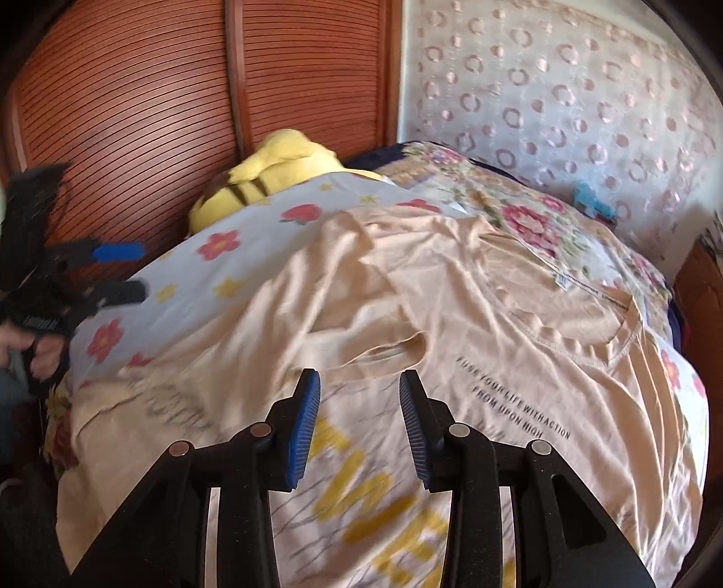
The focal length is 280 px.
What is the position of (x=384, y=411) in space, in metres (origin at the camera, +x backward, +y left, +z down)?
(-0.140, -0.013, 0.054)

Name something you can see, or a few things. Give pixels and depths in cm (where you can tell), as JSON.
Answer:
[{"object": "peach T-shirt", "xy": [519, 370], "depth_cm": 15.1}, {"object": "slatted wooden wardrobe", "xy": [135, 91]}]

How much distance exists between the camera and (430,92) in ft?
5.091

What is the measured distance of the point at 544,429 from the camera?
4.89 inches

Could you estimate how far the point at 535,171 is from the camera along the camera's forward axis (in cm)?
143.8

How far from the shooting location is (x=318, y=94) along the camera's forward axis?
0.777 m

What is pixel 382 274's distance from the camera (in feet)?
0.672

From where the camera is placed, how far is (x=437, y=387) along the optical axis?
0.486ft

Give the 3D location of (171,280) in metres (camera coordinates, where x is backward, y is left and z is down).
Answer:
(-0.215, 0.173, -0.025)

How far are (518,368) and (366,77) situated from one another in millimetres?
1226

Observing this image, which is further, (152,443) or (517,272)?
(517,272)

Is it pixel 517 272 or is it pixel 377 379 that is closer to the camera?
pixel 377 379

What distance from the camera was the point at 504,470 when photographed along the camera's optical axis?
0.187ft

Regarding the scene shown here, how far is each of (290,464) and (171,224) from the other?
87.4 cm

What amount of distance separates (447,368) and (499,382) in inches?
1.34

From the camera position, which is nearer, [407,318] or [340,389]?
[340,389]

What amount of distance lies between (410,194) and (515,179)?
44.81 inches

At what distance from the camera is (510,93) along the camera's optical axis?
1204 mm
